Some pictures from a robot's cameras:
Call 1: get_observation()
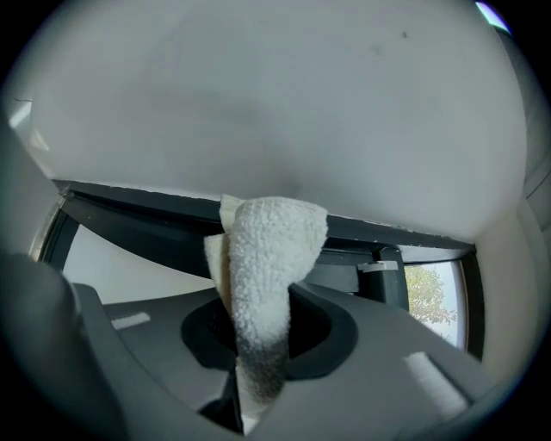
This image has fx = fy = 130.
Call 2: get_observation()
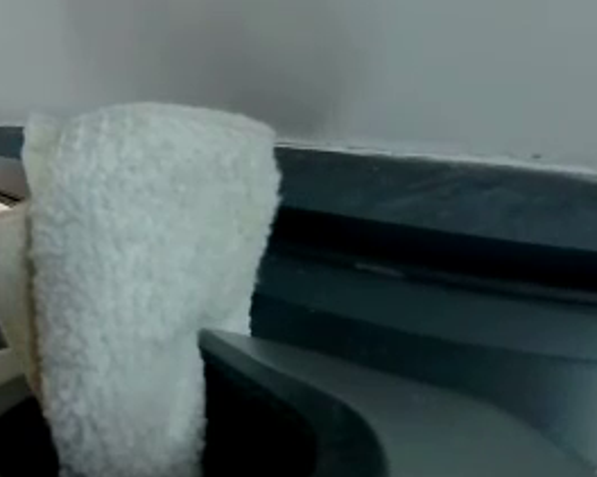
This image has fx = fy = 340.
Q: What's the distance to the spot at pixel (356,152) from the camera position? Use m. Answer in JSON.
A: {"estimate_m": 0.135}
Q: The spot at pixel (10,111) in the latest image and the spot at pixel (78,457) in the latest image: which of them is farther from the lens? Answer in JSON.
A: {"estimate": "spot at pixel (10,111) in the latest image"}
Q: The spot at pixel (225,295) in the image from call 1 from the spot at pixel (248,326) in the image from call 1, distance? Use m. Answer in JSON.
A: {"estimate_m": 0.023}
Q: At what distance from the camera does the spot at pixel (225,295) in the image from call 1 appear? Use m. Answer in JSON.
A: {"estimate_m": 0.072}
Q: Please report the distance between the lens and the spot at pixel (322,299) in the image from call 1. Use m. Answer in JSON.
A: {"estimate_m": 0.066}
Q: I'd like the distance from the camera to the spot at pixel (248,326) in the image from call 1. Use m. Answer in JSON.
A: {"estimate_m": 0.064}
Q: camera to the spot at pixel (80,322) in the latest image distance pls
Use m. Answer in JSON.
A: {"estimate_m": 0.064}
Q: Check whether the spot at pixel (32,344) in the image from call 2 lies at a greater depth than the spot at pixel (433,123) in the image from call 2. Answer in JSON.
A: {"estimate": false}
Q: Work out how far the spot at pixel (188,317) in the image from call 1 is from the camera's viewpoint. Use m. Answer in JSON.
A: {"estimate_m": 0.049}
